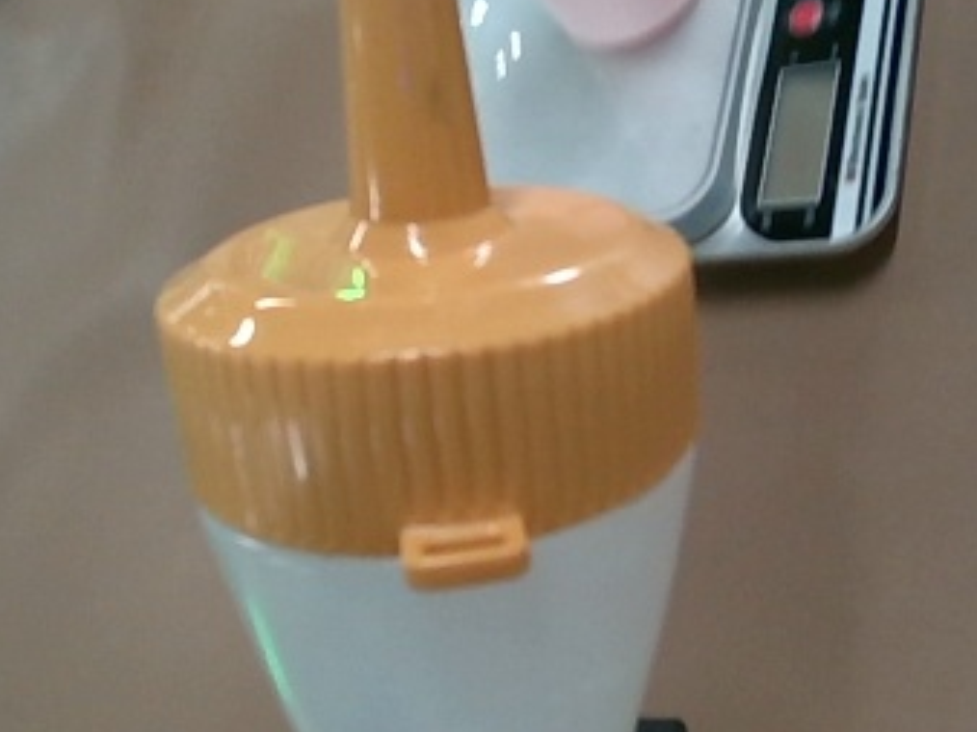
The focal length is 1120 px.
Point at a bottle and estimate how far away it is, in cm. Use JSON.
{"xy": [435, 377], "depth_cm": 9.0}
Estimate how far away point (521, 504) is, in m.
0.10
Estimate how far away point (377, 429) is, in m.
0.09
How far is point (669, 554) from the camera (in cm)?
11.3
